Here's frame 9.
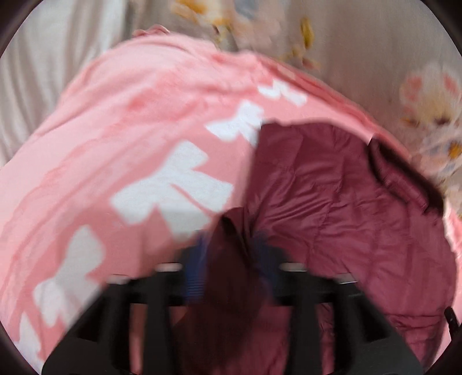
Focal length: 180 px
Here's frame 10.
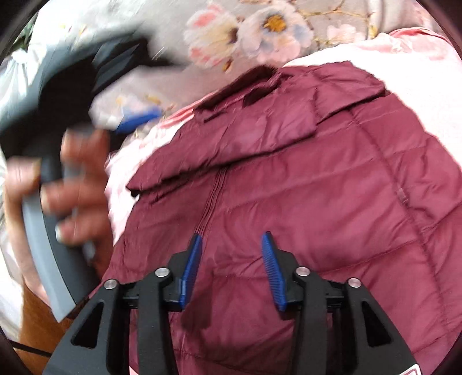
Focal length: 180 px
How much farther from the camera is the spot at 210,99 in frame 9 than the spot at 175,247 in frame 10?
9.7 centimeters
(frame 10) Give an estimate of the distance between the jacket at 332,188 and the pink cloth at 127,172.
61.3 centimeters
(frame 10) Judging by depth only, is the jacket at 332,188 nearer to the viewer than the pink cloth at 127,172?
yes
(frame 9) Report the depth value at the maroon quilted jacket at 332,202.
15.9 centimeters
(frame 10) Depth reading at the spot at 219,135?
26.4 centimeters
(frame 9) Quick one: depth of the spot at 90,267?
10.1 centimeters
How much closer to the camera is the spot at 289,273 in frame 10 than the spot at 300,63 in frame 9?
21.9 centimeters
